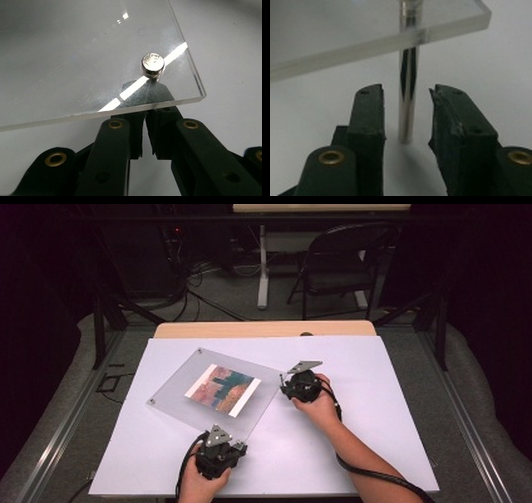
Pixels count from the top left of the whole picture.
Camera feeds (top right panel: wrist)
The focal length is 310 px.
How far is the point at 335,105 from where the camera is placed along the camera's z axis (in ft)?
0.445

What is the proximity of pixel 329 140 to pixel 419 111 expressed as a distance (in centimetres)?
4.0

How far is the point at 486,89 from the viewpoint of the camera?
14.3 cm

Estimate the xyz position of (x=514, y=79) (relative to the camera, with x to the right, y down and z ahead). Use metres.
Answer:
(0.053, -0.009, 0.146)

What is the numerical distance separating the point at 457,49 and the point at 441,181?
0.066 meters

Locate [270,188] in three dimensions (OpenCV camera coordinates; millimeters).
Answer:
(-51, 35, 117)

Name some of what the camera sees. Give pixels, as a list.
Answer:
- pin (408,63)

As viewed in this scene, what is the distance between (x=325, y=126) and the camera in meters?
0.131

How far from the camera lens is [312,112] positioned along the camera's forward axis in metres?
0.134

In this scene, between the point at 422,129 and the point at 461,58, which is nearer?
the point at 422,129

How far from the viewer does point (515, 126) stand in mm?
135

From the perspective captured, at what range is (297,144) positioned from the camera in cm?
12.6

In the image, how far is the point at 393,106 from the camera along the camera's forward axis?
0.125 meters

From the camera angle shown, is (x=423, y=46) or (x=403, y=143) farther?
(x=423, y=46)

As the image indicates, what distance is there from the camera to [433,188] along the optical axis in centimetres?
12.0

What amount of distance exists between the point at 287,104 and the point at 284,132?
0.045ft

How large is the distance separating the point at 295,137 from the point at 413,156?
0.050 metres
